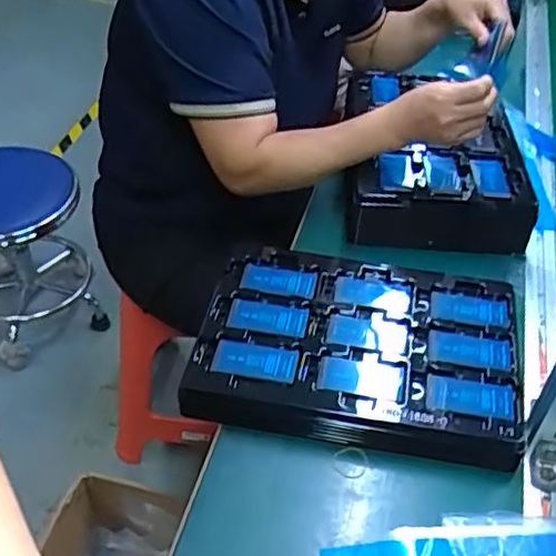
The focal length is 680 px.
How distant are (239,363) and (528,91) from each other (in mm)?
807

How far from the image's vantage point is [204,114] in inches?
34.23

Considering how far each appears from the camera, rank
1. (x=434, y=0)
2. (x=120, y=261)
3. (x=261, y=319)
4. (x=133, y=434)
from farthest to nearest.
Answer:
(x=133, y=434) → (x=120, y=261) → (x=434, y=0) → (x=261, y=319)

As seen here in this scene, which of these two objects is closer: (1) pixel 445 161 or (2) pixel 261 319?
(2) pixel 261 319

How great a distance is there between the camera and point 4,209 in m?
1.448

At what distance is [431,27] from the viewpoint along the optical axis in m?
1.082

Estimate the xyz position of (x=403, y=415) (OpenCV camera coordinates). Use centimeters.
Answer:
(11.9, 13.0, 63.1)

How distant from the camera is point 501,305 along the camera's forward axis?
29.06 inches

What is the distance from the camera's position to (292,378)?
26.32 inches

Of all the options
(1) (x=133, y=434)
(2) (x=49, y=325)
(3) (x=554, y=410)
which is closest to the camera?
(3) (x=554, y=410)

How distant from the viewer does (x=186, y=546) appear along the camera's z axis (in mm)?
578

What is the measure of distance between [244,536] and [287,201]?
0.474 metres

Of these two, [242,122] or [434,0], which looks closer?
[242,122]

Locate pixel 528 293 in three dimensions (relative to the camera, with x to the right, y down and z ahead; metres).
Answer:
(0.303, 0.019, 0.808)

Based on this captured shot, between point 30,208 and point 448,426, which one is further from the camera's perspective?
point 30,208

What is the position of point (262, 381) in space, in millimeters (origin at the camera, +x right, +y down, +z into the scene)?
(-15, 102, 663)

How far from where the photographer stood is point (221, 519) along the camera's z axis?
0.592 metres

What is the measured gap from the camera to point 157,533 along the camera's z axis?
1097 mm

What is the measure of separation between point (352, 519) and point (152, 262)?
601mm

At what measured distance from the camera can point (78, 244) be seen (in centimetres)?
172.2

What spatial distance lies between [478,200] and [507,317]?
0.539ft

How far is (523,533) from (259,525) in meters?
0.224

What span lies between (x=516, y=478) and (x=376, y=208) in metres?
0.357
